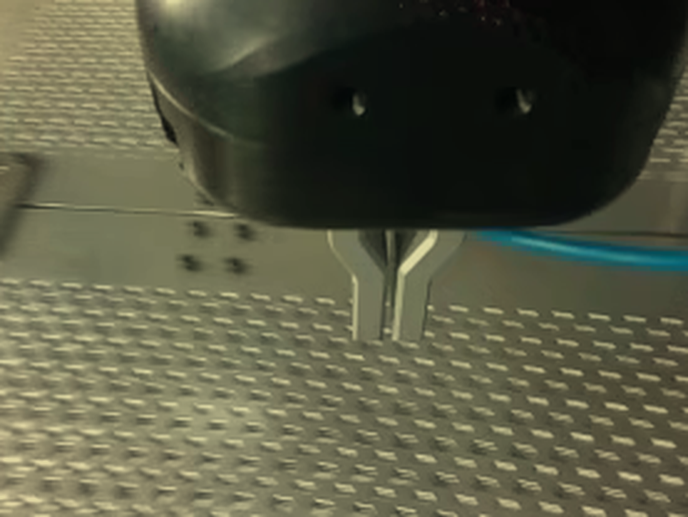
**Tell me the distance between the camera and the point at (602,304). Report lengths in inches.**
17.7

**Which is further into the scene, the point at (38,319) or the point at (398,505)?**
point at (38,319)

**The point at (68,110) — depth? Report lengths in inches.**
23.3

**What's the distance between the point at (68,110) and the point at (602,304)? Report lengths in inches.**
16.5

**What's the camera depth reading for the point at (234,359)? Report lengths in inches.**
17.0

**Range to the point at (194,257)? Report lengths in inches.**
19.1

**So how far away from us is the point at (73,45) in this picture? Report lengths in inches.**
25.6

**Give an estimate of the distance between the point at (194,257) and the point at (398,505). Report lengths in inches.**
8.2

